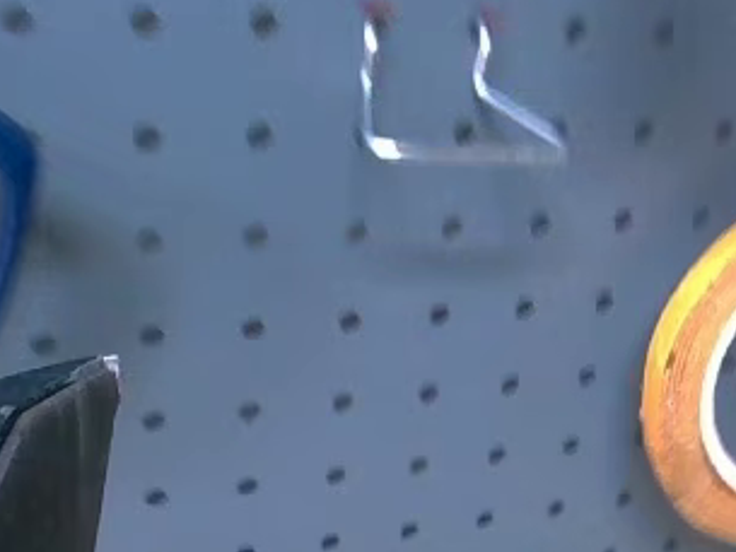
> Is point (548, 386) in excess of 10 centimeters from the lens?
Yep
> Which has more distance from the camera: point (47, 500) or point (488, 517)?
That would be point (488, 517).
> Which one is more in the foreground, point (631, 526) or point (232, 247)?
point (232, 247)
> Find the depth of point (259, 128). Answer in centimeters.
Roughly 21.0 centimeters.
